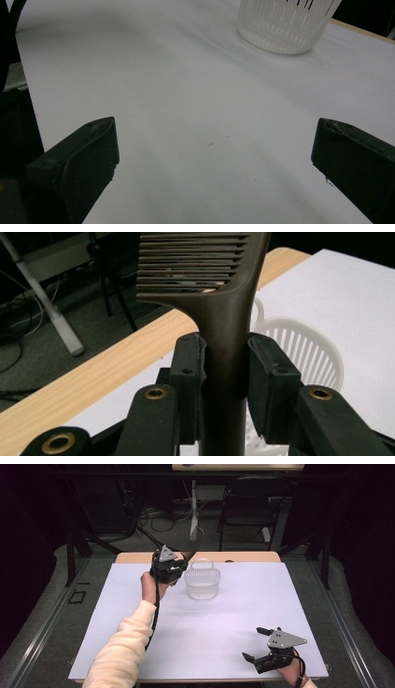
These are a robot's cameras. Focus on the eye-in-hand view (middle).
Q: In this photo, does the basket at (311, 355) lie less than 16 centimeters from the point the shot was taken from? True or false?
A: False
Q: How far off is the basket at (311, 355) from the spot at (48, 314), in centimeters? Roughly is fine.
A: Around 179 centimeters
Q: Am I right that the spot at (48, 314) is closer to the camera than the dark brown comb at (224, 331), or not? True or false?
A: False
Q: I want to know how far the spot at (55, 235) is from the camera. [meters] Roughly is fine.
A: Around 1.48 meters
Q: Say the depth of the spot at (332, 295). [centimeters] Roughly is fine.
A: Around 41 centimeters
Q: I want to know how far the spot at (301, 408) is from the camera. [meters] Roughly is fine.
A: Around 0.07 meters
